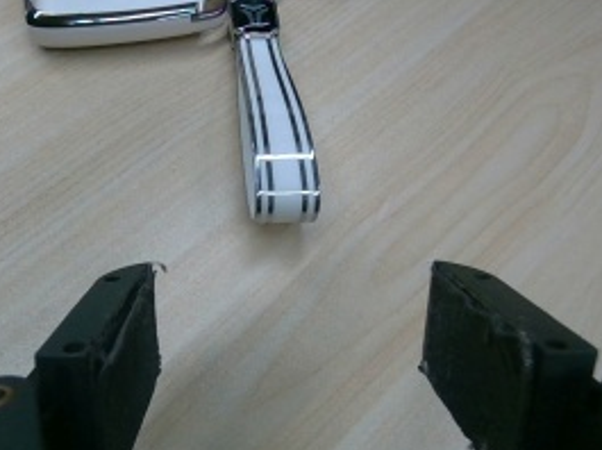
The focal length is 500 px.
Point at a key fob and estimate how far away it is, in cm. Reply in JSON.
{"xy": [78, 17], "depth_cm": 15.4}
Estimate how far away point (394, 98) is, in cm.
17.2
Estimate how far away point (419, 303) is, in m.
0.143
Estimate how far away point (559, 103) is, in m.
0.181
